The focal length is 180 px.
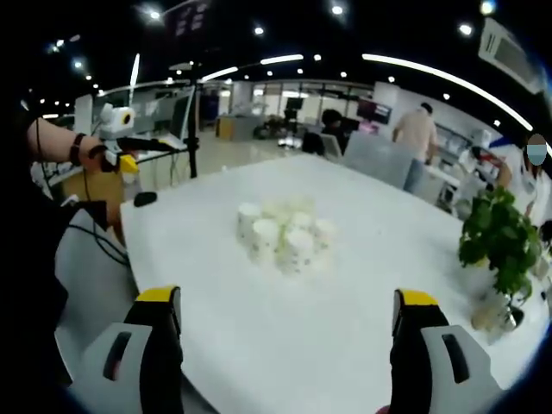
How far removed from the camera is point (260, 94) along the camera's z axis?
16.486 ft

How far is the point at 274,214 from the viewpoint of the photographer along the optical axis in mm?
410

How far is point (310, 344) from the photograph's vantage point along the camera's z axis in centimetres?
23.3

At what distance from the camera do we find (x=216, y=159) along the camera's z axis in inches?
137.91

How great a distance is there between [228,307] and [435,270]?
1.837 feet

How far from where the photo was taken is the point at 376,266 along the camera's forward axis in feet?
1.313

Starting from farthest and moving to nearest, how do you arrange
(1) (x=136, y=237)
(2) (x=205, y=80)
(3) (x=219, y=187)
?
1. (2) (x=205, y=80)
2. (3) (x=219, y=187)
3. (1) (x=136, y=237)

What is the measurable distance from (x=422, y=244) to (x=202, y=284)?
2.164 ft

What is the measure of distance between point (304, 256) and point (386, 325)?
21.9cm

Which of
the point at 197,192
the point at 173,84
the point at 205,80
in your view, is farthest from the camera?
the point at 205,80

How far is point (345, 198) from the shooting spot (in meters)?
0.720

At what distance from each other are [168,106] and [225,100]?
5.985ft

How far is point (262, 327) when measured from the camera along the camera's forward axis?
0.254m

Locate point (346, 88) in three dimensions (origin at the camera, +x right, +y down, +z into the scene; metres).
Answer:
(1.810, -3.640, 4.377)

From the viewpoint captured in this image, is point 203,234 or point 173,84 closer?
point 203,234

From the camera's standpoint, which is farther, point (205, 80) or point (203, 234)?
point (205, 80)

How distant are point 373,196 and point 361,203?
14.8cm

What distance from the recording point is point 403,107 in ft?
11.472

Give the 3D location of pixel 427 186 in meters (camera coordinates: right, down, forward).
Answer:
(2.041, -0.339, 2.049)

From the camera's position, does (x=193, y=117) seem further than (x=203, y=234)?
Yes

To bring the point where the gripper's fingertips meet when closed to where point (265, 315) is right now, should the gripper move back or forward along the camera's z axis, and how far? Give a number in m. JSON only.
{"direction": "forward", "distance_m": 0.147}

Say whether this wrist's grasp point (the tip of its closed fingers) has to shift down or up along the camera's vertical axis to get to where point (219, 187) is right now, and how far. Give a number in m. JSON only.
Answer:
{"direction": "up", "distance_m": 0.142}

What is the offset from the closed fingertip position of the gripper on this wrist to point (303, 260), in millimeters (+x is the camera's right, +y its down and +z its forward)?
(21, 39, 203)

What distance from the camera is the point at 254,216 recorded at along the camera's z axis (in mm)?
391

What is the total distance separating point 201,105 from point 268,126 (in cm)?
231.2

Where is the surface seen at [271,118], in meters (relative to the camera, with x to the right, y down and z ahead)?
(-0.412, -2.630, 4.789)

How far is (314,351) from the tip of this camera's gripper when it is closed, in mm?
194
